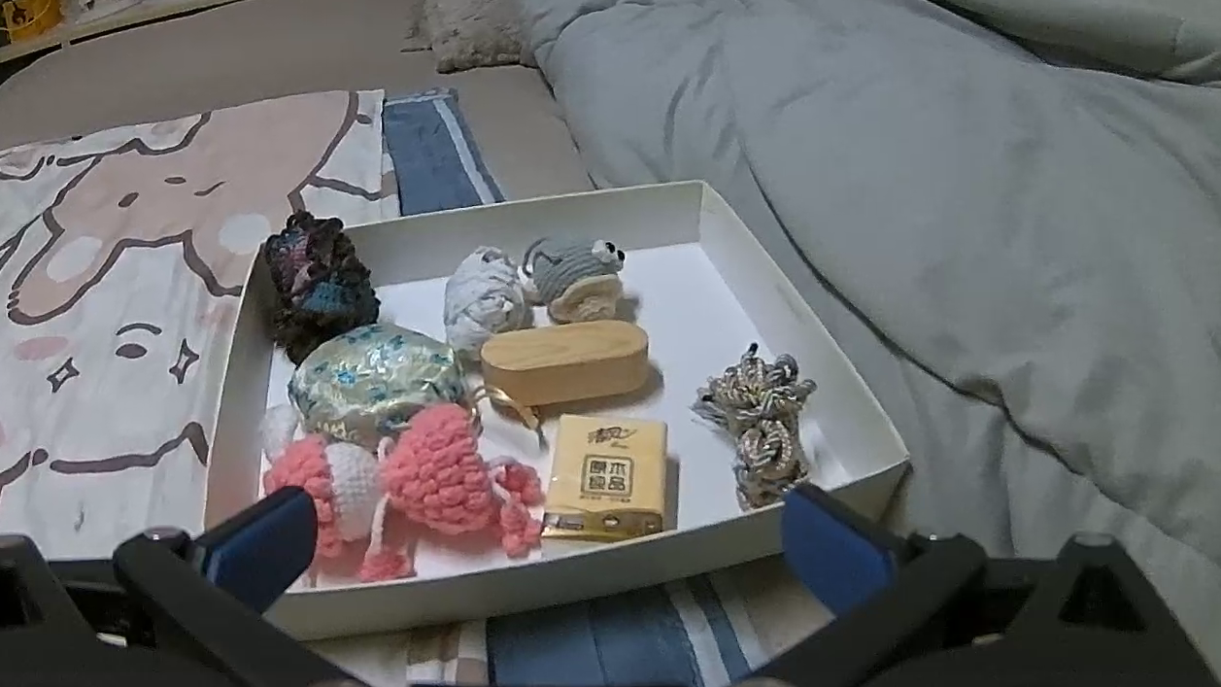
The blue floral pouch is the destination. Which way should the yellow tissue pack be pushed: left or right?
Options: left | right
left
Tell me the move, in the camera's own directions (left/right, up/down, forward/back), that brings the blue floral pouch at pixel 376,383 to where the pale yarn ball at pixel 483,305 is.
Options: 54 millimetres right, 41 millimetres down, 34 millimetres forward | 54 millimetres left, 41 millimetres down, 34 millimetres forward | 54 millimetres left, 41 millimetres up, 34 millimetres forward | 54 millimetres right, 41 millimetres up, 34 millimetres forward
54 millimetres right, 41 millimetres up, 34 millimetres forward
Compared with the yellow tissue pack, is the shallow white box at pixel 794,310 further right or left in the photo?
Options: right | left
right
